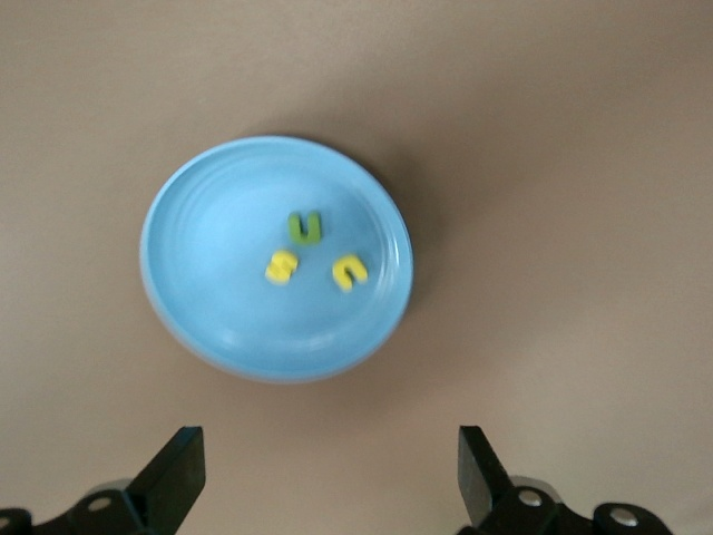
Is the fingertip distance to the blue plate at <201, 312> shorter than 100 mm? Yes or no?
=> no
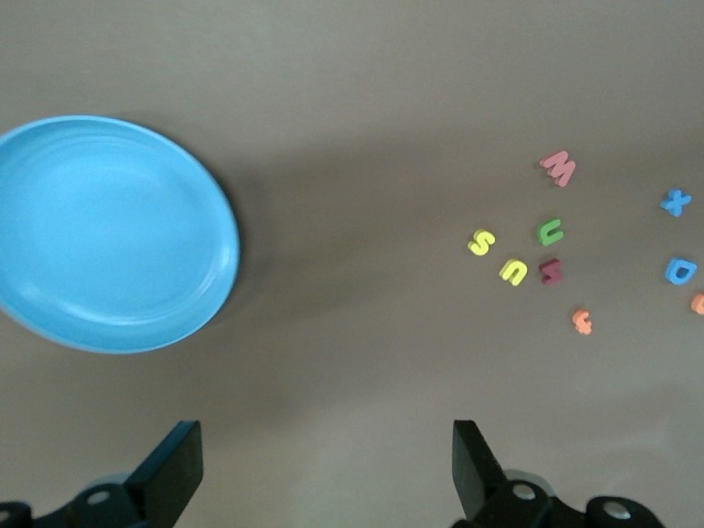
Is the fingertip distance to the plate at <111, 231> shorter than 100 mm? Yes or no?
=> no
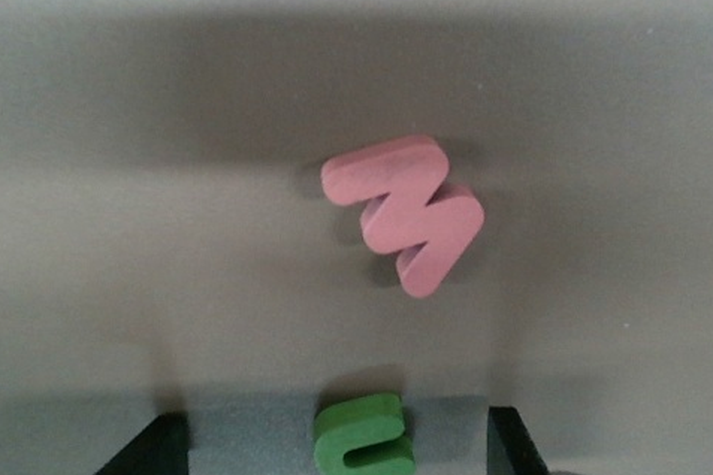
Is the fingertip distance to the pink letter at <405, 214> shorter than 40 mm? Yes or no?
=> no
